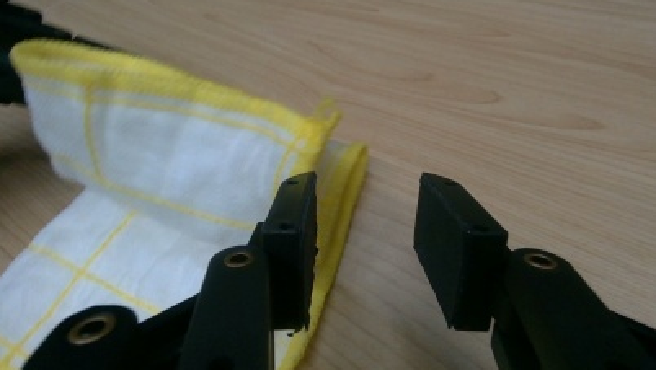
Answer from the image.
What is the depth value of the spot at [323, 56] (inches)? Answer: 9.8
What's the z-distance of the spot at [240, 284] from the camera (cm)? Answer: 6.2
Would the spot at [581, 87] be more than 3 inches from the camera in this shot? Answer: yes
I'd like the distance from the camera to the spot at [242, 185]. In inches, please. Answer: 5.5
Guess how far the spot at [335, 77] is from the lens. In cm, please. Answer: 23.2
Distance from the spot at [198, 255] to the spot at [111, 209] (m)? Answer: 0.067
